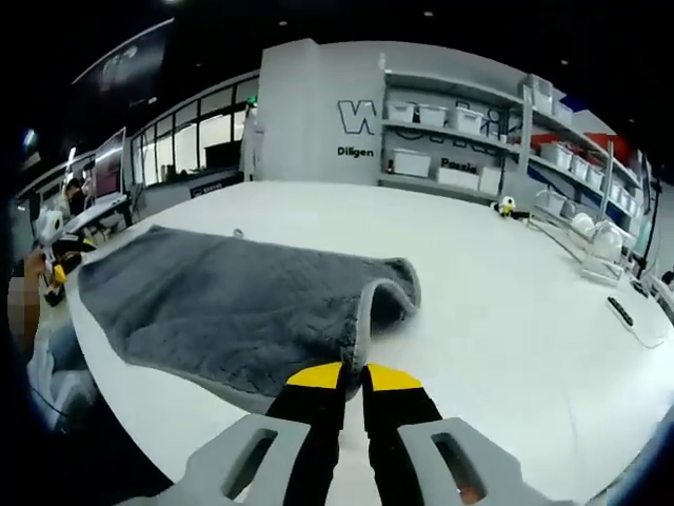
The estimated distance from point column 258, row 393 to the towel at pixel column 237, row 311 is 11.5 cm.
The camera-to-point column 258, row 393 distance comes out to 15.1 cm.
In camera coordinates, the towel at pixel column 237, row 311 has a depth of 23.7 cm.
